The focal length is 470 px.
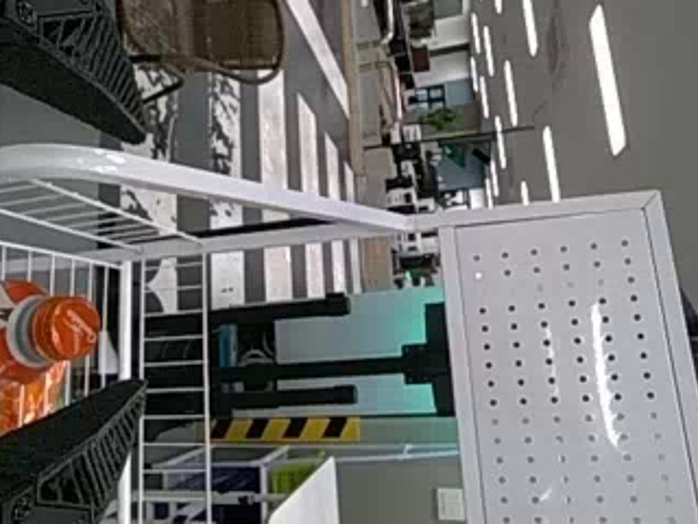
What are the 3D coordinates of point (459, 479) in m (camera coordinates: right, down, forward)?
(0.455, 0.900, 1.968)

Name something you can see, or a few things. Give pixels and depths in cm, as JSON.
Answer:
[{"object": "orange-capped bottle", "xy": [3, 332], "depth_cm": 25.5}]

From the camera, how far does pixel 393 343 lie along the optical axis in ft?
7.136

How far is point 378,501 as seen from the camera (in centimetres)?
202.7

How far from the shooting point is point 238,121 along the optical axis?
325.2 centimetres

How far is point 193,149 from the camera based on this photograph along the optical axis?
8.590ft

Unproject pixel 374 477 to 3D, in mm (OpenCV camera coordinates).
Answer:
(107, 930, 2046)

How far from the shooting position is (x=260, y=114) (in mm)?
3654

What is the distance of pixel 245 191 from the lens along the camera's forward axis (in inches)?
12.99

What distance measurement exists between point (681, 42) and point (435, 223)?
3.607m

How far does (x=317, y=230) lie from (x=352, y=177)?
21.611 ft

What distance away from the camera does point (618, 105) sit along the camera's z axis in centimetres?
395.3

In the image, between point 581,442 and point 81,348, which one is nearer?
point 81,348

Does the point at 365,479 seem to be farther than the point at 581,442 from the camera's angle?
Yes

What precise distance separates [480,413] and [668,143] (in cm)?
361.8

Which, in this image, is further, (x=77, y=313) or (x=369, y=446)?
(x=369, y=446)

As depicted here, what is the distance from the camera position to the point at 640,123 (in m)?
3.634

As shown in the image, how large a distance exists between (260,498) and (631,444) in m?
1.404
